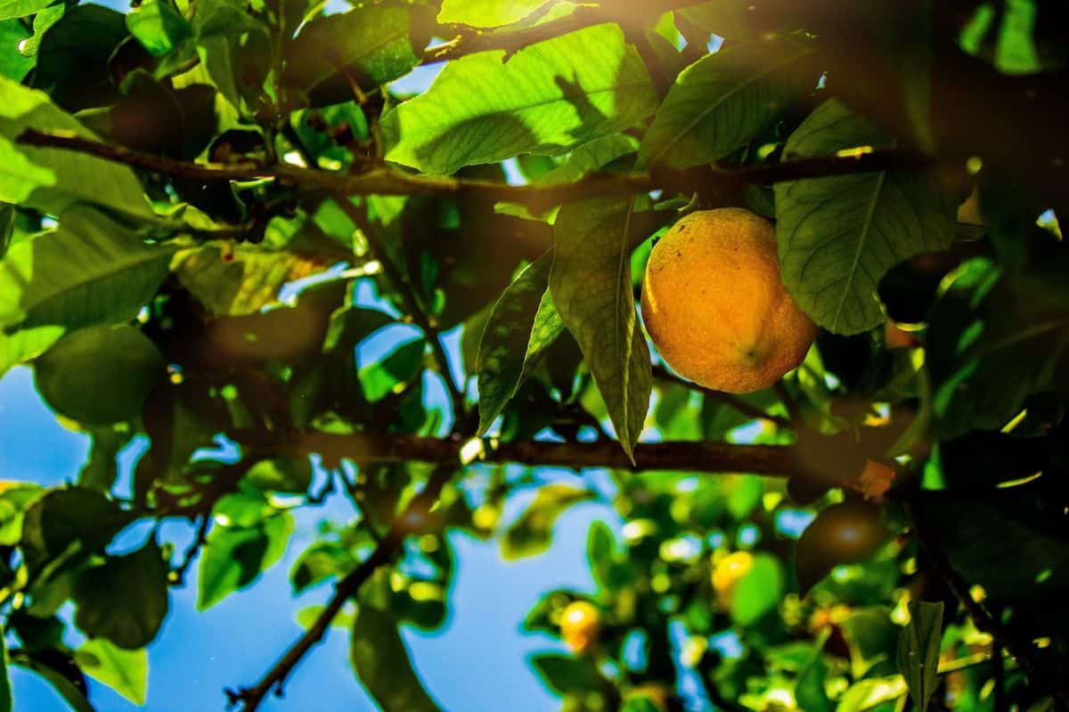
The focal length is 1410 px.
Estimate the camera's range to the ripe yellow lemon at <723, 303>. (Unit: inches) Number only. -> 21.2
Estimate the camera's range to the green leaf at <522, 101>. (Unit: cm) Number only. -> 52.7
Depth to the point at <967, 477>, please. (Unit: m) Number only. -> 0.606
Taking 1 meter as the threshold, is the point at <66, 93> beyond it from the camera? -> no
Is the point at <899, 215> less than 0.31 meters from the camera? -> no
